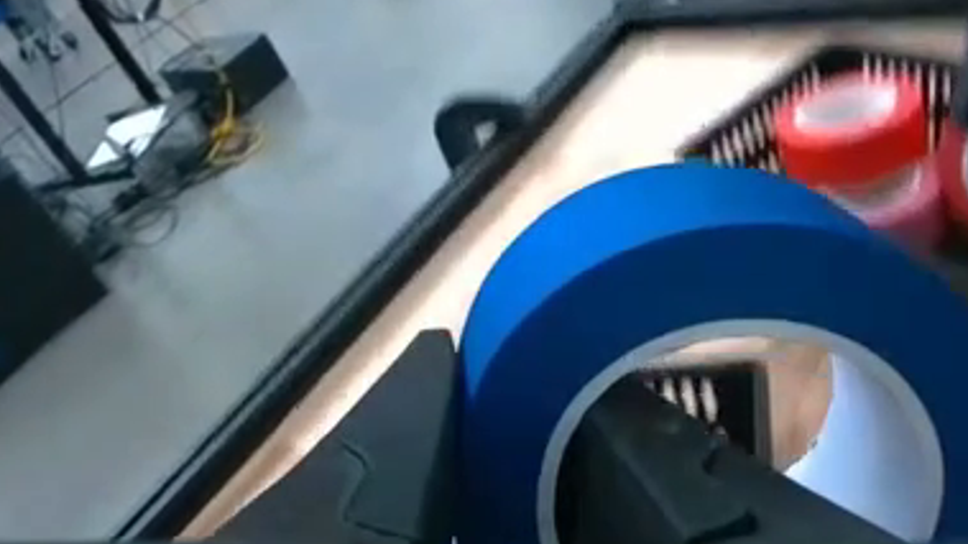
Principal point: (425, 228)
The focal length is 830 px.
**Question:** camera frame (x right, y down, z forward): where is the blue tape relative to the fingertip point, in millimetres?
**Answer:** (16, -17, -28)

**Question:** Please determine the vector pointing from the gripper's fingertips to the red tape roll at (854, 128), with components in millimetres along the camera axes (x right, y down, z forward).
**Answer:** (175, -62, 246)

